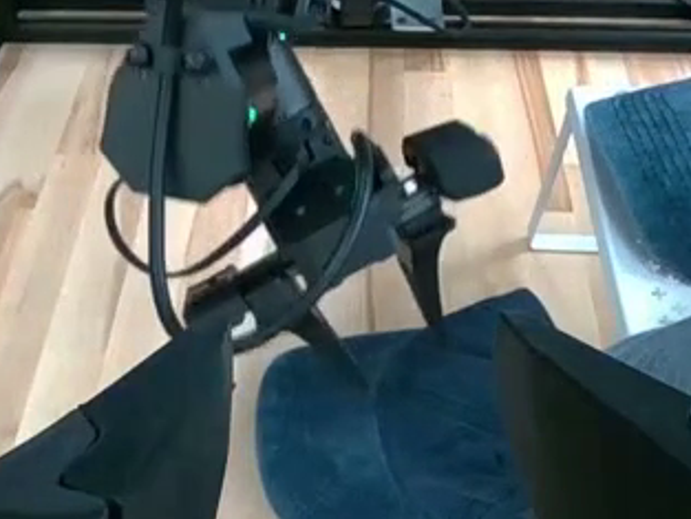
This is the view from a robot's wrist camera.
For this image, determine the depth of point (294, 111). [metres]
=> Maybe 0.359m.
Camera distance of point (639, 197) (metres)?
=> The camera is 0.363m from point (639, 197).
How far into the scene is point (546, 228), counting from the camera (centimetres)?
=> Looks like 58.2cm.
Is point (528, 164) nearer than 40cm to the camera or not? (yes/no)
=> No
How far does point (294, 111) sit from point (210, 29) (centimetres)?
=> 8.2cm or so.
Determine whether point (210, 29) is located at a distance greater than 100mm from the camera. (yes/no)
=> Yes
